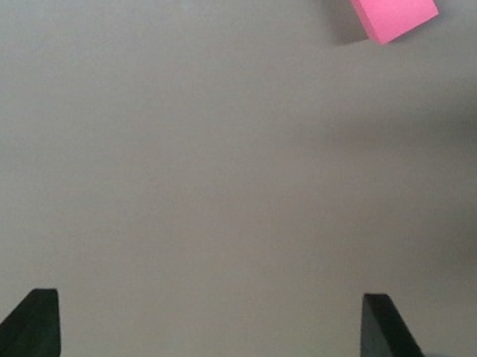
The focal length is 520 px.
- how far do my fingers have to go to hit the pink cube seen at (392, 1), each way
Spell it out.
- Right: fifteen centimetres, then up: fifteen centimetres, then forward: thirty-three centimetres.
